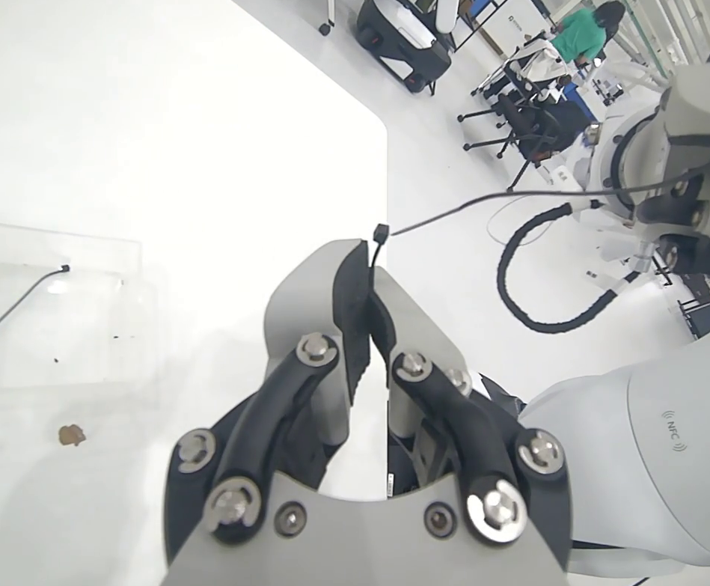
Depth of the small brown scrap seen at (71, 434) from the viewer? 20.9 centimetres.
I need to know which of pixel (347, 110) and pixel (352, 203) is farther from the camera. Pixel (347, 110).
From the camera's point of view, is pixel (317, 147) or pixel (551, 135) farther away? Pixel (551, 135).
